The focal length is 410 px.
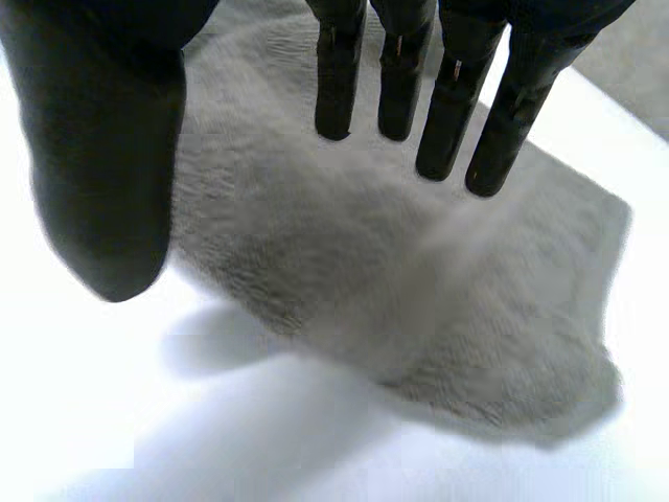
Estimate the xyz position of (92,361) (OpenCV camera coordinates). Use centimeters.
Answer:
(-13.3, 6.3, 22.7)

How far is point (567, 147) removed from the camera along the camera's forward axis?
44.8 centimetres

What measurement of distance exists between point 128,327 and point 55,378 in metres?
0.043

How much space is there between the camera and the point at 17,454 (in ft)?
0.655

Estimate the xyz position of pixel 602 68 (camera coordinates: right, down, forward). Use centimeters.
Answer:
(39.0, -25.7, 58.5)

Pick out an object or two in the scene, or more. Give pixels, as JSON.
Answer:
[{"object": "towel", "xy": [367, 271]}]

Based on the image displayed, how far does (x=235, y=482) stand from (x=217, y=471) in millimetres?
11

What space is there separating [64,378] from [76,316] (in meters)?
0.036

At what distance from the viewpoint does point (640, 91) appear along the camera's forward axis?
55.3 centimetres

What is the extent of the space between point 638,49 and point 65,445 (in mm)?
741

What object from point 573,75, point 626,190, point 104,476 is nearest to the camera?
point 104,476

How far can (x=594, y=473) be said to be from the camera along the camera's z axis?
251 mm

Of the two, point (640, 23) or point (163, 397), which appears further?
point (640, 23)

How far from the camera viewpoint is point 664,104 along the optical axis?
0.533m

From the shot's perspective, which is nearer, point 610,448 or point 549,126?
point 610,448

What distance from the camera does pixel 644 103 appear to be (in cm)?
55.0

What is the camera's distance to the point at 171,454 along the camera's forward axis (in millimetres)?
210

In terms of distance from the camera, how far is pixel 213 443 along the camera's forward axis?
0.216m
